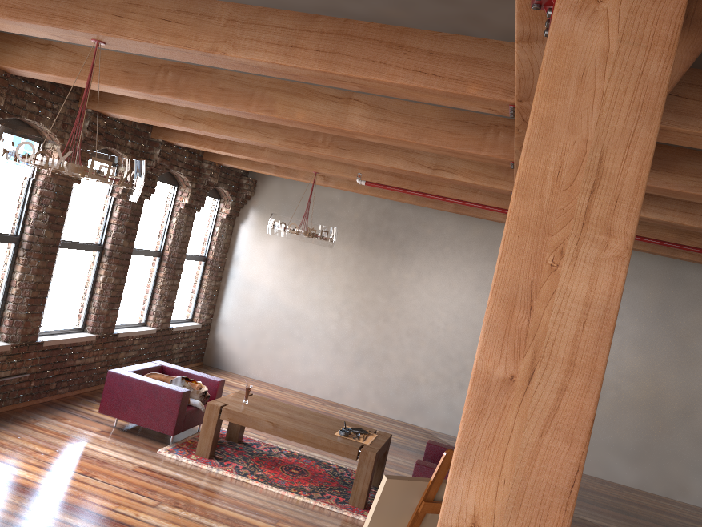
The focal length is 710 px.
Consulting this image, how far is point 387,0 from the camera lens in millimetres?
2994

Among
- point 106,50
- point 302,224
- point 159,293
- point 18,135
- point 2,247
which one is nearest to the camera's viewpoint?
point 18,135

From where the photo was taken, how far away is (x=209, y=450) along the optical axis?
23.0 feet

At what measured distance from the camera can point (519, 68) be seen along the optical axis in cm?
253

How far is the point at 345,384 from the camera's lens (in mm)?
11063

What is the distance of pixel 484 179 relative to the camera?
6.08m

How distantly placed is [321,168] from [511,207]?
6.33 m

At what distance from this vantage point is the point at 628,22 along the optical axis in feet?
5.46

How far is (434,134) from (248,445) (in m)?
4.49

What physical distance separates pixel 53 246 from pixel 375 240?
16.9ft

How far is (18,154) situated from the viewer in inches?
135

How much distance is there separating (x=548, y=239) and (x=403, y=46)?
6.14ft

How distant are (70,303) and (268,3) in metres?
5.66

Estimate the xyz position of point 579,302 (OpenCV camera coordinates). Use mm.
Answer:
(533, 90, 1668)

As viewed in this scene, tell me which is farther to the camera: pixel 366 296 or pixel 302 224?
pixel 366 296

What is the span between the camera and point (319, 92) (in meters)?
4.90

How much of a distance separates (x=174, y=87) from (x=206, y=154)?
15.6 ft

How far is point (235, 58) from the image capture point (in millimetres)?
3509

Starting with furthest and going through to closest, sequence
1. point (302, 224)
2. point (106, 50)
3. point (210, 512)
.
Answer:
point (302, 224), point (210, 512), point (106, 50)

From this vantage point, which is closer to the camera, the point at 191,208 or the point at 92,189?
the point at 92,189

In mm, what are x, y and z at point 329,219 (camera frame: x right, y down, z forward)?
(-344, -693, 11215)

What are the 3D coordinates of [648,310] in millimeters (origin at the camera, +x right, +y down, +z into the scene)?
(4203, 658, 10135)

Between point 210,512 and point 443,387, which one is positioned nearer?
point 210,512
